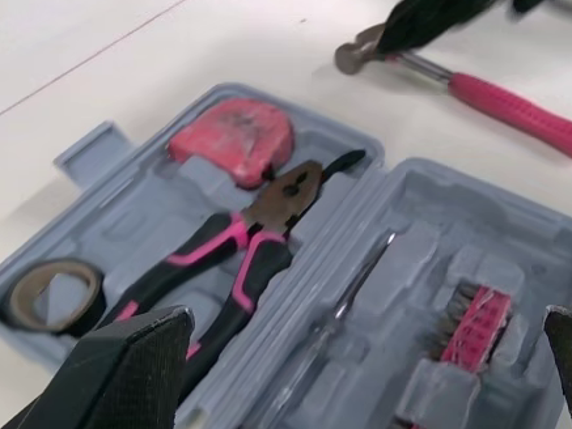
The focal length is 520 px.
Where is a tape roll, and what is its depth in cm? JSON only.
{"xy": [17, 309], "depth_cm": 23.7}
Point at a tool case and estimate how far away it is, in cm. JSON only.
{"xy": [469, 232], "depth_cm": 27.2}
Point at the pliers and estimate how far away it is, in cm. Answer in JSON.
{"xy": [259, 228], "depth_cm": 26.6}
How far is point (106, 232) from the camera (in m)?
0.267
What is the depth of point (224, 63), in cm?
36.7
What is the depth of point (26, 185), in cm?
29.6
